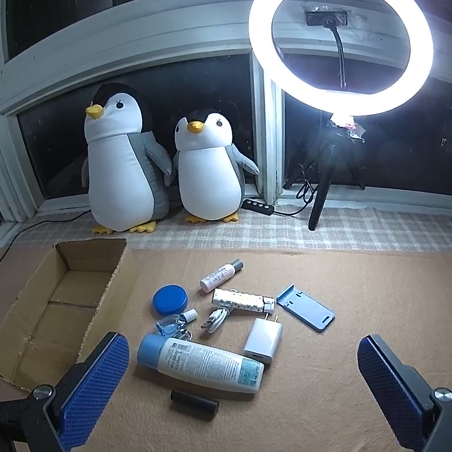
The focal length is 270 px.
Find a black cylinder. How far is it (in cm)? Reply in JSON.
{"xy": [195, 403], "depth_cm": 25.2}
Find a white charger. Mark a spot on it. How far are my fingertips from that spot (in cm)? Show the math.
Where the fingertips would meet: at (244, 331), depth ≈ 12.9 cm
White charger: at (264, 340), depth ≈ 29.9 cm
Ahead = object depth - fingertip depth = 29.9 - 12.9 = 17.0 cm
Right of the fingertips ≈ 2.4 cm
Down from the fingertips ≈ 5.9 cm
Total distance = √(ahead² + right² + down²) = √(17.0² + 2.4² + 5.9²) = 18.2 cm
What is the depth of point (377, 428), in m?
0.222
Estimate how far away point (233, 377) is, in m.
0.267
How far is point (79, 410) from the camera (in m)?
0.064
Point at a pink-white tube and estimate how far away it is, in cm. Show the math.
Location: (220, 276)
Edges: (200, 289), (242, 262)
Span in the image = √((242 - 200)² + (289 - 262)²) = 50 px
Actual span ≈ 7.6 cm
Depth = focal length · actual span / span in the image = 270 · 7.6 / 50 = 41.0 cm
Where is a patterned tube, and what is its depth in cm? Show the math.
Location: (244, 301)
Edges: (212, 296), (274, 305)
Span in the image = √((274 - 212)² + (305 - 296)²) = 63 px
Actual span ≈ 8.2 cm
Depth = focal length · actual span / span in the image = 270 · 8.2 / 63 = 35.1 cm
